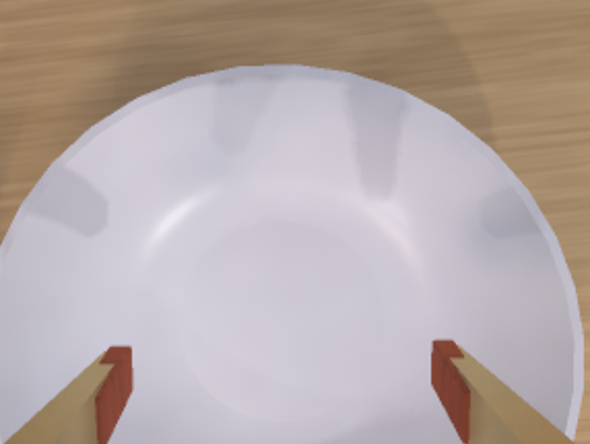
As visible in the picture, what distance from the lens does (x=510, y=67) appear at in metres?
0.201

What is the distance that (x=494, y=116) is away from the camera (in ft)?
0.671

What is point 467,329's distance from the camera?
0.205 metres

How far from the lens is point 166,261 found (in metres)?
0.210

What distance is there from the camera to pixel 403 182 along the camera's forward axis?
192mm

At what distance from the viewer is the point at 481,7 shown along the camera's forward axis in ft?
0.645

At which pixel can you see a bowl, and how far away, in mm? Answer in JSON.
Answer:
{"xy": [279, 277], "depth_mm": 212}

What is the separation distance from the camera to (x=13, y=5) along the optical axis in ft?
0.644

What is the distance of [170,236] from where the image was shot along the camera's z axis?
20.7 cm
